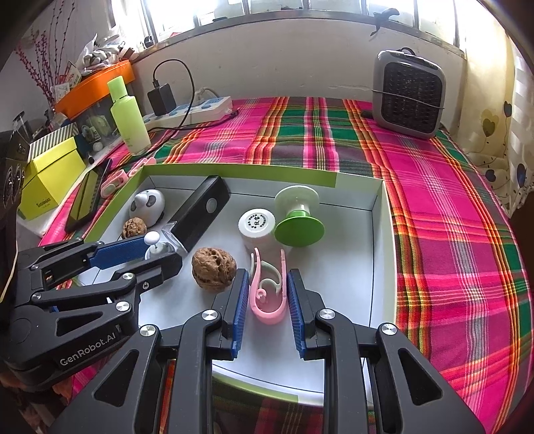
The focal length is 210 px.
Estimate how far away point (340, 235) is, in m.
0.150
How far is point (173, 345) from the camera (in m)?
0.062
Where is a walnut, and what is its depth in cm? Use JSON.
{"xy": [214, 265], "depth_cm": 11.8}
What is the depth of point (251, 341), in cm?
11.1
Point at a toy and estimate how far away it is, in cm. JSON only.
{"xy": [147, 205], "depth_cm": 17.5}
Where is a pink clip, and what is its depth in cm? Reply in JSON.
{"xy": [258, 295], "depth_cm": 11.1}
